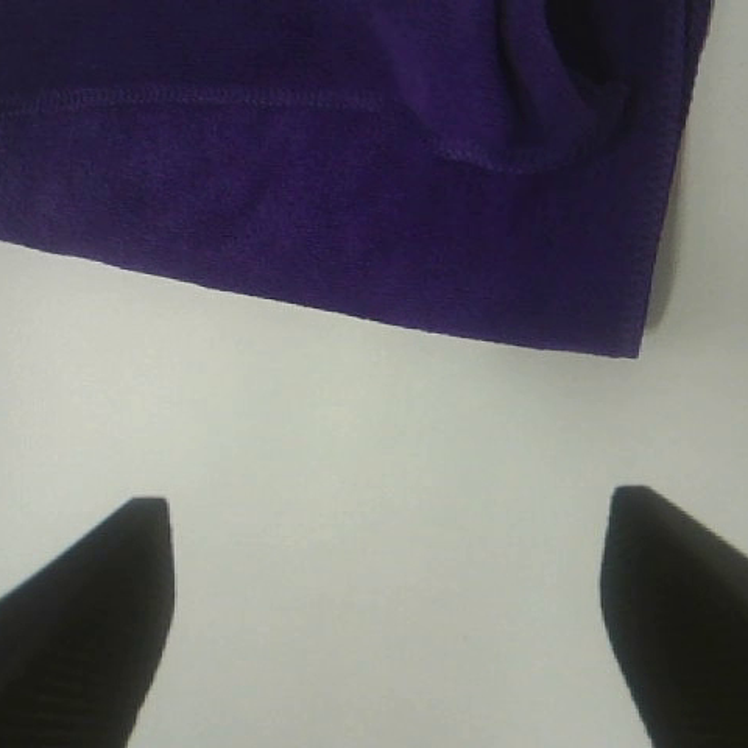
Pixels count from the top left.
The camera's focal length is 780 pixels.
the stitched hem shows near (275, 173) distance (gripper tips) (cm) = 15
